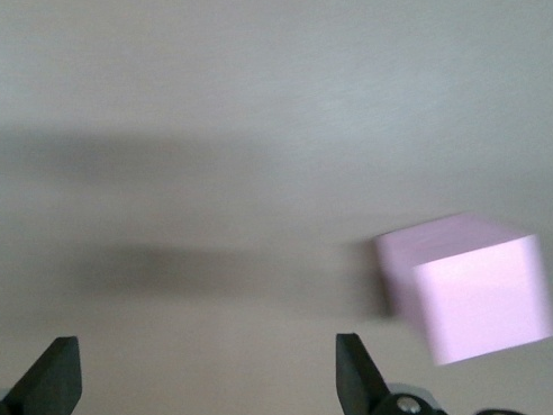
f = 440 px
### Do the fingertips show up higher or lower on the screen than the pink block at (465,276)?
lower

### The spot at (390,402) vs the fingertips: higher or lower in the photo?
lower

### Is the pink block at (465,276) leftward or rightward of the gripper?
right

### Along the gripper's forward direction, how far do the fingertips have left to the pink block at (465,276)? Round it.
7 cm

